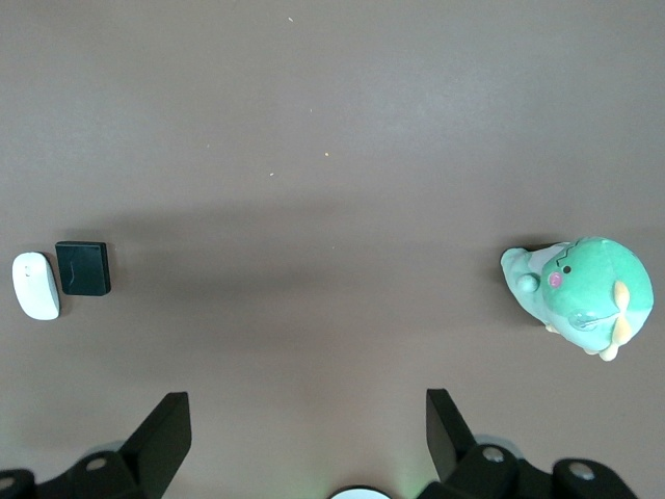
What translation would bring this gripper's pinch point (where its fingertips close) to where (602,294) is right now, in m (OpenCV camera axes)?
(0.282, -0.016, 0.240)

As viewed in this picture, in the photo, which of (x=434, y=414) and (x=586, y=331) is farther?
(x=586, y=331)

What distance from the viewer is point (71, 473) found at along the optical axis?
9.9 cm

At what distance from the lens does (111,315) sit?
649 millimetres

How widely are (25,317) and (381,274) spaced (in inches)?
23.36

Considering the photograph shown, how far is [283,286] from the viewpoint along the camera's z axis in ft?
2.009

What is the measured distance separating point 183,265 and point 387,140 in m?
0.356

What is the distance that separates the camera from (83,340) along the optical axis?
66.5 cm

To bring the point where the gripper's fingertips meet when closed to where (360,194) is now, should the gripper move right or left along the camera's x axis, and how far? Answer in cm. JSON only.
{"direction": "right", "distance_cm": 4.6}

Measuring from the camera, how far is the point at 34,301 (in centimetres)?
63.2

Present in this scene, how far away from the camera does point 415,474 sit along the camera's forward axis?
68.0 centimetres

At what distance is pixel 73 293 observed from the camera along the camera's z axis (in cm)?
62.6

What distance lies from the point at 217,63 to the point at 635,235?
61.7 centimetres

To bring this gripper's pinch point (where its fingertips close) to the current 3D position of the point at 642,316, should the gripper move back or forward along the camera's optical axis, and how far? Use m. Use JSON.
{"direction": "forward", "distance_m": 0.242}

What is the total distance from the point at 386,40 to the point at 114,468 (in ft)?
1.770

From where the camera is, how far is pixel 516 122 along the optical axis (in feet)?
1.726

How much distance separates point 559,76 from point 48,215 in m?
0.754

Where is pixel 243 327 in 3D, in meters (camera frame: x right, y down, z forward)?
(-0.144, 0.121, 0.635)

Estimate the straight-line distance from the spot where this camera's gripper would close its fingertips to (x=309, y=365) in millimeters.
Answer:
495

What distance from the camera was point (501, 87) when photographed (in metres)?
0.517

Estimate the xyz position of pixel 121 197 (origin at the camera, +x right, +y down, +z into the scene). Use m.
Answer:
(-0.319, -0.081, 0.596)

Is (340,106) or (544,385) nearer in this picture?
(340,106)

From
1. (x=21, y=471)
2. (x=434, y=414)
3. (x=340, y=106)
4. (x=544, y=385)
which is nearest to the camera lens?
(x=21, y=471)

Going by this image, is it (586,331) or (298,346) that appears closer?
(586,331)

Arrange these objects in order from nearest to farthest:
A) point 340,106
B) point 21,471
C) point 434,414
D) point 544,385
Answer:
1. point 21,471
2. point 434,414
3. point 340,106
4. point 544,385

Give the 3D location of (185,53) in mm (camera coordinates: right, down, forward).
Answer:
(-201, -266, 537)

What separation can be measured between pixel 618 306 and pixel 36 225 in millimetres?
785
